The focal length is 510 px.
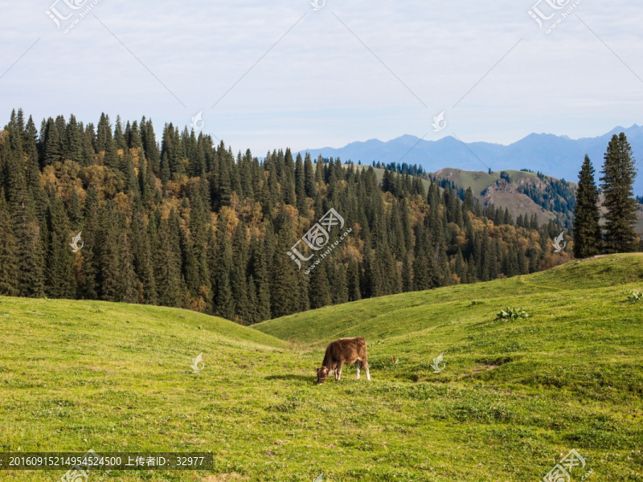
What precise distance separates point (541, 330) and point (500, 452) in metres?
18.4

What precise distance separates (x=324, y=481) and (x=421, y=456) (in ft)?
12.5

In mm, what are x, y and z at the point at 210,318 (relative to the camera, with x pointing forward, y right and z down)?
(65242, -14237, 9945)

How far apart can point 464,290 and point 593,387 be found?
170 ft

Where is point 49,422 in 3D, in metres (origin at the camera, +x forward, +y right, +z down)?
(17.47, -9.33, 6.25)

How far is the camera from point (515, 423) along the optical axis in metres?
19.4

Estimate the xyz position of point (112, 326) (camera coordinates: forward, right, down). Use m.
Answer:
(42.48, -17.45, 7.15)

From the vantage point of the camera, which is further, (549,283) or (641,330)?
(549,283)

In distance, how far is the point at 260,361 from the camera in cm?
3520

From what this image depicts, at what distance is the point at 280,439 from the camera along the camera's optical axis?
1765 centimetres

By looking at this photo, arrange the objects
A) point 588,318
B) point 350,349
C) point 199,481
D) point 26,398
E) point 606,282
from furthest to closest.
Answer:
1. point 606,282
2. point 588,318
3. point 350,349
4. point 26,398
5. point 199,481

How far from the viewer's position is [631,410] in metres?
20.0

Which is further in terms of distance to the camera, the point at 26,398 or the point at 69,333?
the point at 69,333

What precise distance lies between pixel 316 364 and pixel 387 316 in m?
32.4

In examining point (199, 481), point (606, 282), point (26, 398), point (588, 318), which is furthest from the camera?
point (606, 282)

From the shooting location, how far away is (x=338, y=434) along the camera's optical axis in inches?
725

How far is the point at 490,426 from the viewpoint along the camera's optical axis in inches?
756

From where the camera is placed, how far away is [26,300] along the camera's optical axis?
47.6 m

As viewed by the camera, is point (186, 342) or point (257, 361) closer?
point (257, 361)

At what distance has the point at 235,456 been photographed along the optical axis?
15.7m

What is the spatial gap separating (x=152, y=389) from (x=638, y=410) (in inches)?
826

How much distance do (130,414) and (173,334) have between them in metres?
26.1

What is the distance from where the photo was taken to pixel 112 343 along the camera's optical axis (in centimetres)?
3643
